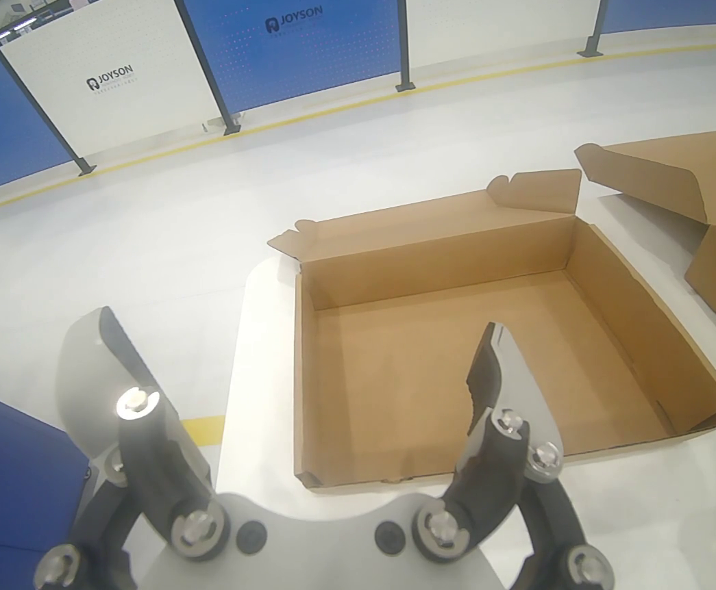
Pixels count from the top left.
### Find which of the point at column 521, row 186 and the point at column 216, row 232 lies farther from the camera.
the point at column 216, row 232

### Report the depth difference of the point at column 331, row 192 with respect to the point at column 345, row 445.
roughly 1.60 metres

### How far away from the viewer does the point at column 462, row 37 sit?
roughly 2.56 metres

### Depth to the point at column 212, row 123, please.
roughly 2.84 metres

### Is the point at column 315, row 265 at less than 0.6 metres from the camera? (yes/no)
yes

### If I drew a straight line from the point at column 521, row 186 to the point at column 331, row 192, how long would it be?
roughly 1.52 metres

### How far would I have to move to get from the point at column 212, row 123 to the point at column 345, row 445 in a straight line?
roughly 3.30 metres

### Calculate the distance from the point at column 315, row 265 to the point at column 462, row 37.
roughly 3.03 metres

